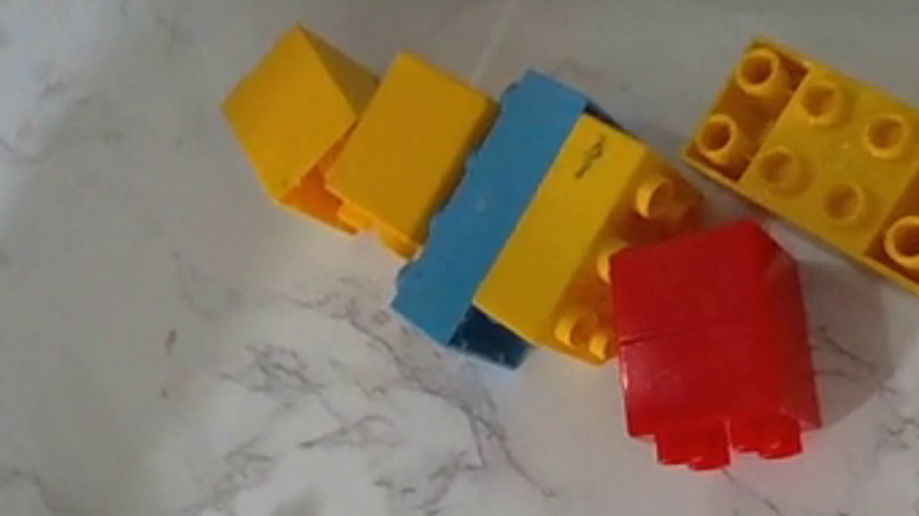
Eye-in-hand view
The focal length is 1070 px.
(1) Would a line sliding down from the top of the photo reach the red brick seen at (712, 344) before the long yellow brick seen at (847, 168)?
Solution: No
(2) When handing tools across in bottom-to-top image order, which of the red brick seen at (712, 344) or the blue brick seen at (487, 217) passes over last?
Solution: The blue brick
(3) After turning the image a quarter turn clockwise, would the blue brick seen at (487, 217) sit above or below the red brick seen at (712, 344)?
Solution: Above
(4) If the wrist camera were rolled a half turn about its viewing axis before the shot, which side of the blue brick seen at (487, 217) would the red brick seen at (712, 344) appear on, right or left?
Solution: Left
